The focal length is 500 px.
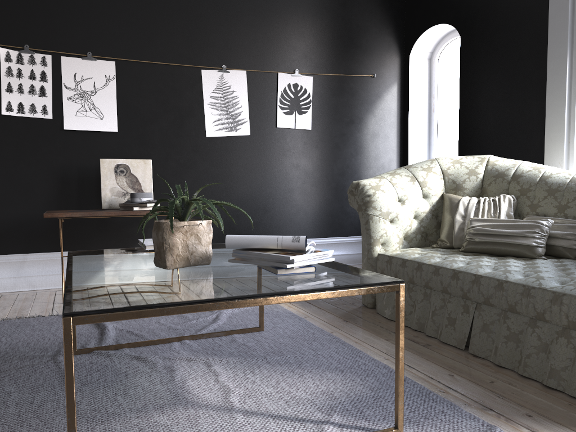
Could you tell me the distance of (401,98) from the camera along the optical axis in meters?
5.87

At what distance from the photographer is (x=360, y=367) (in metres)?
2.46

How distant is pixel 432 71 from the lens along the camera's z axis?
19.2 ft

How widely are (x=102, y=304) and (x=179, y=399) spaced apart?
0.86 m

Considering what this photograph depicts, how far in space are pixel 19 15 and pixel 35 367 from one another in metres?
3.25

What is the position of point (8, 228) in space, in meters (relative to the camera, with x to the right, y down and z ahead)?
(-2.44, 0.02, 4.36)

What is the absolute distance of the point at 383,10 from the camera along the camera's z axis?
5691mm

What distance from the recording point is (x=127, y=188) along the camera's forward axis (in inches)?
174

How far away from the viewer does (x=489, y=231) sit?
3174 millimetres

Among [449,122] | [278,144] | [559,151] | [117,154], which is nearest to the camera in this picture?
[559,151]

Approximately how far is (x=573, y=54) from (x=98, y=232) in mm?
4249

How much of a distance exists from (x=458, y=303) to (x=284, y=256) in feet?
4.73

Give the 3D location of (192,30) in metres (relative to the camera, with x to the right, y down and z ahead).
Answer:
(-0.93, -1.90, 4.86)

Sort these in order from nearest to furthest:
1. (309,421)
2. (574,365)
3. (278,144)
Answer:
(309,421) → (574,365) → (278,144)

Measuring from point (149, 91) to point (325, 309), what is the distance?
8.84 feet

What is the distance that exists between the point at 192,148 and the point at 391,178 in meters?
2.11

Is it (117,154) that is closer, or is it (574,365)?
(574,365)

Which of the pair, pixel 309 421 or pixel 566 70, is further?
pixel 566 70

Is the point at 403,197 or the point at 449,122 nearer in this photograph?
the point at 403,197

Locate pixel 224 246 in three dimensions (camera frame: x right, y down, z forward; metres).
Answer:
(-0.36, 0.11, 2.81)

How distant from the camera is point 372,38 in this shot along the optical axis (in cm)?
566

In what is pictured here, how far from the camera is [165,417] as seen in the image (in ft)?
6.34

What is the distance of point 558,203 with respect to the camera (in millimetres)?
3266
